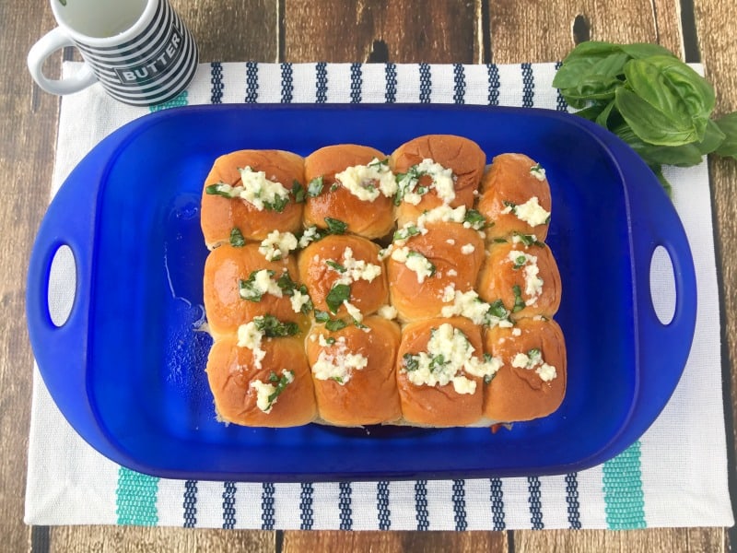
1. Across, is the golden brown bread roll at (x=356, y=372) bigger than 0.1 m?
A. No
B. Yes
A
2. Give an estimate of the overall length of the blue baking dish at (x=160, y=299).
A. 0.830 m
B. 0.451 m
B
